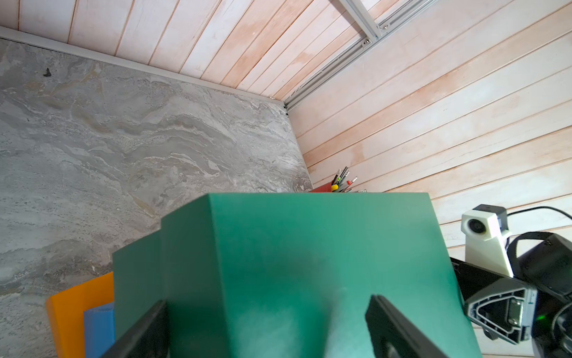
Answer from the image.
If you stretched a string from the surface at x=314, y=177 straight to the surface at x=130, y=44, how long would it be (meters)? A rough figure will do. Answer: About 0.71 meters apart.
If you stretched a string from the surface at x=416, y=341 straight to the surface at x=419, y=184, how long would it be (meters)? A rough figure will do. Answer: About 0.79 meters apart.
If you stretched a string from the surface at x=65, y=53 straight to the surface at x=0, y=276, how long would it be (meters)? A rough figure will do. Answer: About 0.34 meters apart.
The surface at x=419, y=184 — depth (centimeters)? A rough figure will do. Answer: I'd say 77 centimeters.
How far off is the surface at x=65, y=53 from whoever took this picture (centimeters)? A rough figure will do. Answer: 38 centimeters from the camera.
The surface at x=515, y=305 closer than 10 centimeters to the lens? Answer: no
